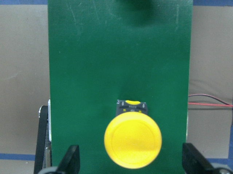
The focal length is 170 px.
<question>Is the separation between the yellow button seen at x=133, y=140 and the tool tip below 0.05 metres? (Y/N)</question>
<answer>Y</answer>
